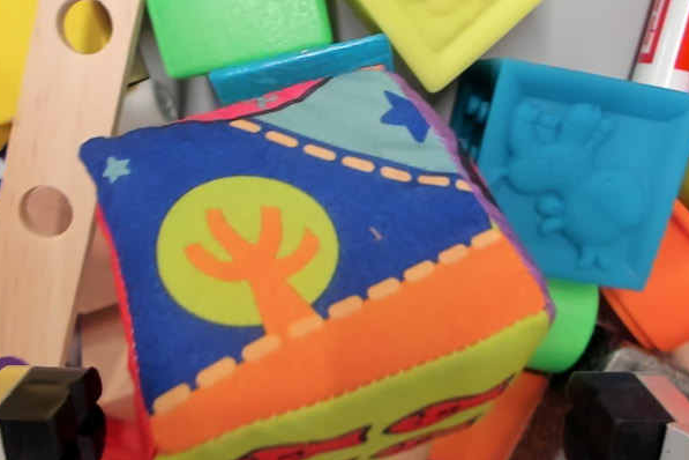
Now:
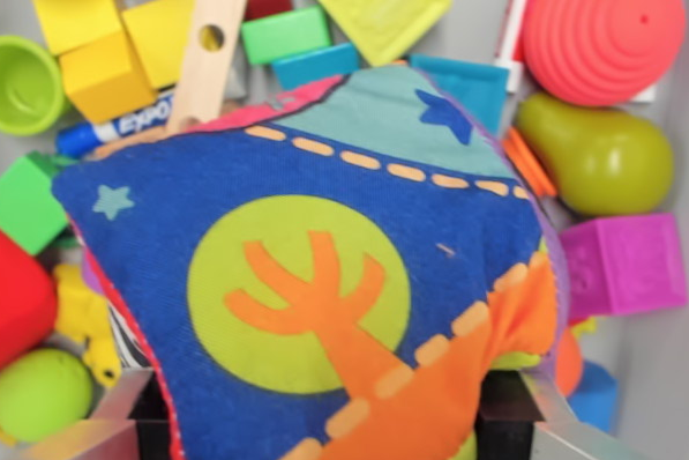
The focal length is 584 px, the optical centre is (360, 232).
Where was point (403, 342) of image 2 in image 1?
moved
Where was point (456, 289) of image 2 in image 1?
moved
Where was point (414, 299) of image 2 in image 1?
moved
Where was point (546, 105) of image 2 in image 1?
out of view
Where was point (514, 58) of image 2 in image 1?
[683, 64]
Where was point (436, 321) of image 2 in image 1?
moved
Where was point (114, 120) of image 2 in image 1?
out of view
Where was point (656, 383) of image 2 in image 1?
out of view
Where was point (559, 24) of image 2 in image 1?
out of view
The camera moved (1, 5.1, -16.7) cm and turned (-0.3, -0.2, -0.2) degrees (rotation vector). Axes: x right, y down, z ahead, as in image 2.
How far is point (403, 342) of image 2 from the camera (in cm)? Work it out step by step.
Same point in image 1: it moved, so can't triangulate
Depth ≈ 8.1 cm
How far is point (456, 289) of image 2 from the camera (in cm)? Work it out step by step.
Same point in image 1: it moved, so can't triangulate
Depth ≈ 8.4 cm
